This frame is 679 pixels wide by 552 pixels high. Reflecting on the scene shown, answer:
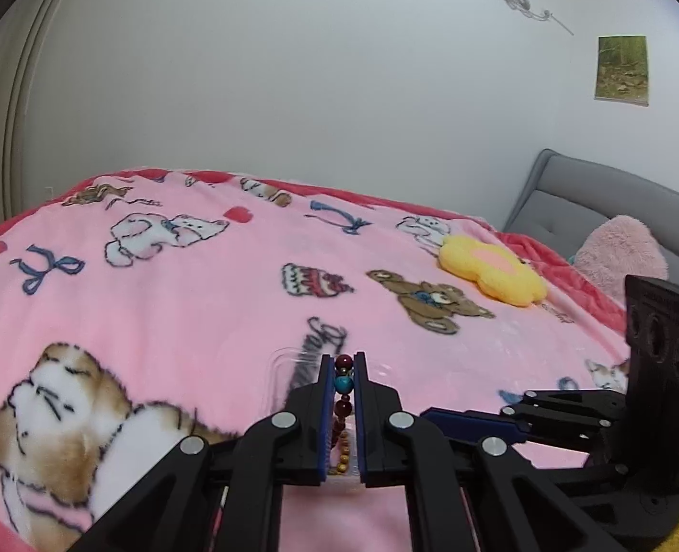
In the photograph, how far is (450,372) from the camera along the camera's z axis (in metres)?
0.335

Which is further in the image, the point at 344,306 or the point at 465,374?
the point at 344,306

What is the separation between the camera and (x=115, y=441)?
5.81 inches

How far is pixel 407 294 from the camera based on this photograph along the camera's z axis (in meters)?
0.494

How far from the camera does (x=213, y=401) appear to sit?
8.82 inches

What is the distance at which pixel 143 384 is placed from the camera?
20.6cm

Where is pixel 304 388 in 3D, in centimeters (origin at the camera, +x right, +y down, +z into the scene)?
(-1.2, 3.9, 9.7)

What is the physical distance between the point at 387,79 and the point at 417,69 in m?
0.155

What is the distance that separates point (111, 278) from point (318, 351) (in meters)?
0.310

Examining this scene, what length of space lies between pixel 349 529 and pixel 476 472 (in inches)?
6.40

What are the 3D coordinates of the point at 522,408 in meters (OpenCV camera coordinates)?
(0.100, 0.072, 0.127)

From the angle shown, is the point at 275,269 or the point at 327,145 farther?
the point at 327,145

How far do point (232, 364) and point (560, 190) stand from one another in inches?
63.55

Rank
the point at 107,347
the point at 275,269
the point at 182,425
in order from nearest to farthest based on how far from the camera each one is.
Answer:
the point at 182,425 → the point at 107,347 → the point at 275,269

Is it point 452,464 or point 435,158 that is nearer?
point 452,464

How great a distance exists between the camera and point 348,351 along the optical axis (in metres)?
0.333

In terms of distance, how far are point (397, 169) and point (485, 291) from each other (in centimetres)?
86.3

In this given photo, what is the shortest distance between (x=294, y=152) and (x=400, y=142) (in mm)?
475

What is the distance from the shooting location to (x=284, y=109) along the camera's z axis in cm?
110.6

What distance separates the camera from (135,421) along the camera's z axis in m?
0.171

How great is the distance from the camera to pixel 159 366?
0.232 m

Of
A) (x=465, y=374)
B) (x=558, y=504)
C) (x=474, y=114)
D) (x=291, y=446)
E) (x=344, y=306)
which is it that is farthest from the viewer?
(x=474, y=114)

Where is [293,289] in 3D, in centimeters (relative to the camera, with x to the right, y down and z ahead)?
(-6.5, 1.9, 42.0)
